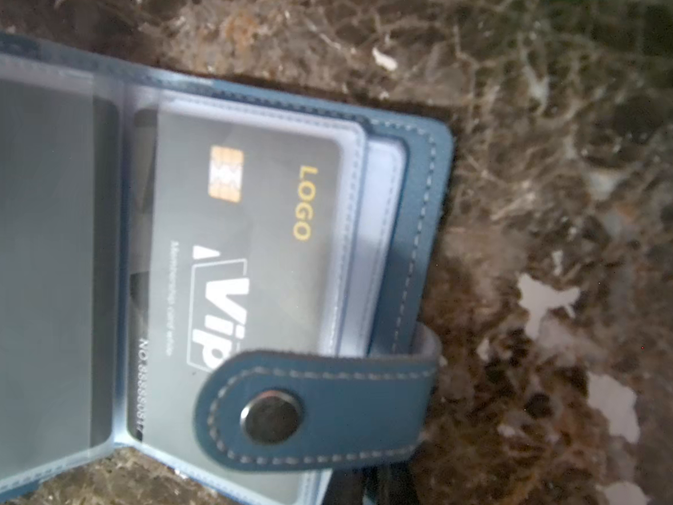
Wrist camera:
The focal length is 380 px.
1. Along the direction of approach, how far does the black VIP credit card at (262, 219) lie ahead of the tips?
20 mm
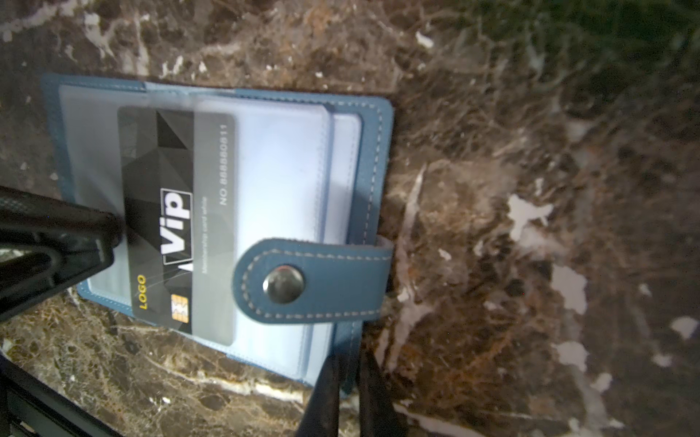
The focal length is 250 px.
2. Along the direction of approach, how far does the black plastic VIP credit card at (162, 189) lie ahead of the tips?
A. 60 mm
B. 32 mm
B
